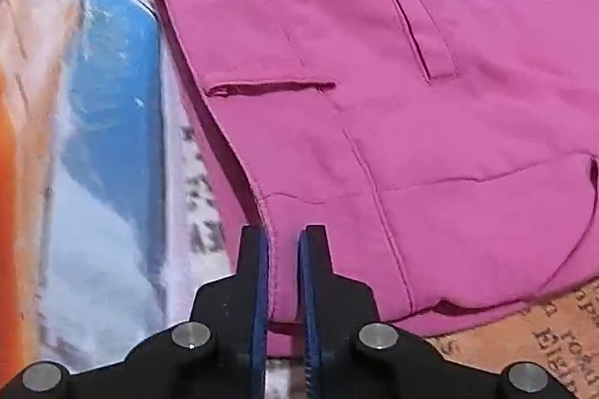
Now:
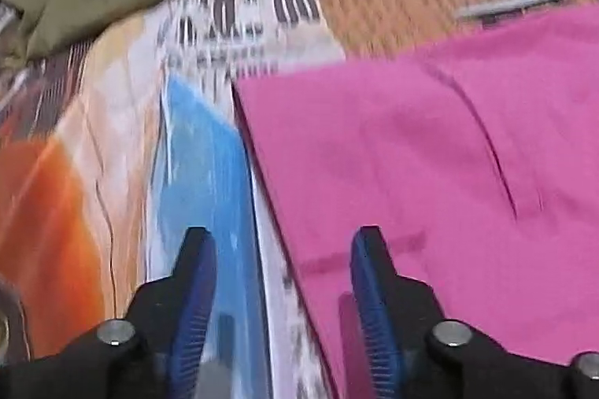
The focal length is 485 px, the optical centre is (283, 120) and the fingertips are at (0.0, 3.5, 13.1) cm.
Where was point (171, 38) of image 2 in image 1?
out of view
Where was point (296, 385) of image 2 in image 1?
[191, 229]
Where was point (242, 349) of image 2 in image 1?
[138, 201]
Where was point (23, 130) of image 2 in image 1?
out of view
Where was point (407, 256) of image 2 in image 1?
[314, 96]
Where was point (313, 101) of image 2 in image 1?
out of view
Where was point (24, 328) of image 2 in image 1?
out of view
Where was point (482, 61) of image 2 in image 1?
out of view
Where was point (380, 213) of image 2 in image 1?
[288, 58]
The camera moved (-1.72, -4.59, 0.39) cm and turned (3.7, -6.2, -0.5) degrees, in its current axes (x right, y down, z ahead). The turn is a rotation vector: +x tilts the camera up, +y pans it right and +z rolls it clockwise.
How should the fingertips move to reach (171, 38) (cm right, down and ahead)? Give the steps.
Match in image 1: out of view, so can't triangulate
Estimated depth ≈ 30.2 cm
Right of the camera ≈ -7.1 cm
Down from the camera ≈ -5.3 cm
Offset = (right, down, depth) - fingertips = (-7.1, -5.3, 30.2) - (0.0, 3.5, 13.1) = (-7.1, -8.8, 17.1) cm
Is that point where the fingertips would close? no
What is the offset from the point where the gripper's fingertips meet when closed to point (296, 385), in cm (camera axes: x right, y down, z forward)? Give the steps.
Match in image 1: (191, 229)
Lens distortion: too large to triangulate
Estimated depth ≈ 15.2 cm
Right of the camera ≈ 0.5 cm
Down from the camera ≈ 9.3 cm
Offset = (right, down, depth) - fingertips = (0.5, 9.3, 15.2) - (0.0, 3.5, 13.1) = (0.5, 5.8, 2.1) cm
Is that point where the fingertips would close? no
